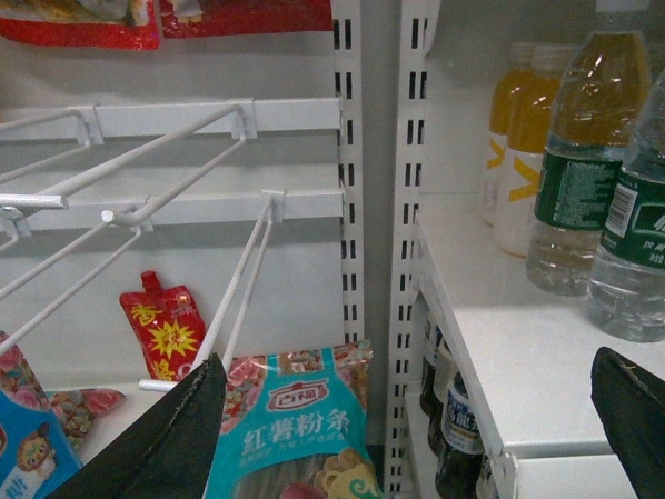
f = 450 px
How far is the red packet near (184, 17) laterally from where the fingertips are?
Left by 16.4cm
Estimate how far the snack packet near (293, 432) sits to the left or right of the gripper tips.
Left by 8.8cm
To have my jaws aim straight at the red packet near (184, 17), which way in my camera view: up or down?
Up
